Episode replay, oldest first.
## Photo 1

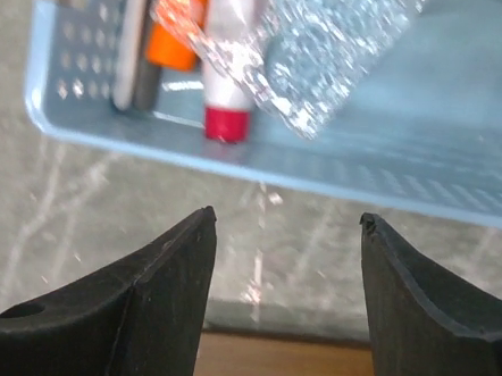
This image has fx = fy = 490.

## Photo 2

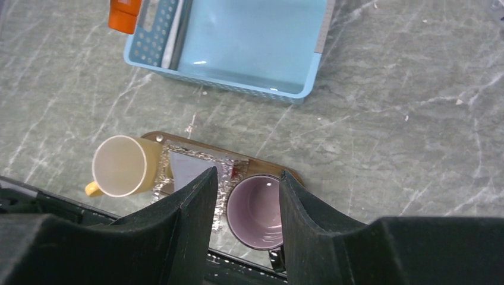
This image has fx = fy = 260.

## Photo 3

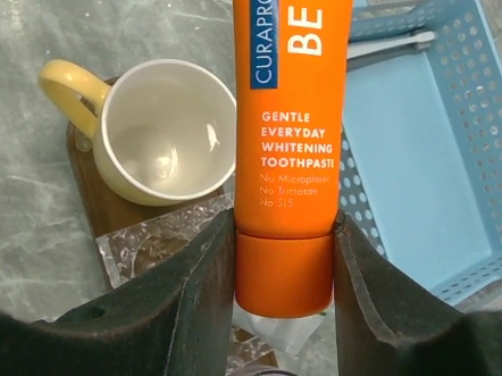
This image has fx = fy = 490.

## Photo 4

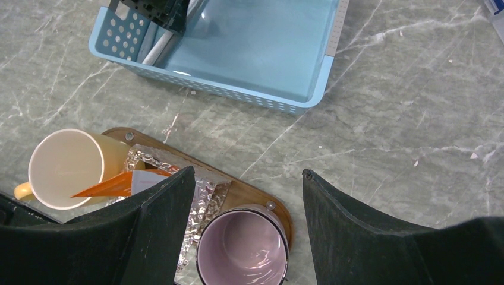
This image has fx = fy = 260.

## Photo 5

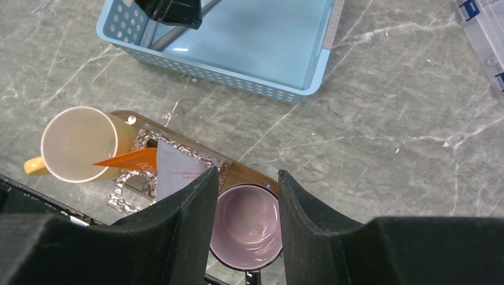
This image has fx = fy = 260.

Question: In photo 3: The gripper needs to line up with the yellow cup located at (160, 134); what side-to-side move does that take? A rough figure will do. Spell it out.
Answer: Ten centimetres to the left

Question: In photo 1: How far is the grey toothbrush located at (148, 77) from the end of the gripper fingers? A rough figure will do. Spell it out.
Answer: Twenty centimetres

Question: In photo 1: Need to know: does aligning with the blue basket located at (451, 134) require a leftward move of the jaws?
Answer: No

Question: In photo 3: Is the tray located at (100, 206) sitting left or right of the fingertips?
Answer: Left

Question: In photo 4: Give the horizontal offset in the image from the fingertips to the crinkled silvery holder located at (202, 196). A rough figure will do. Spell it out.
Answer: Five centimetres to the left

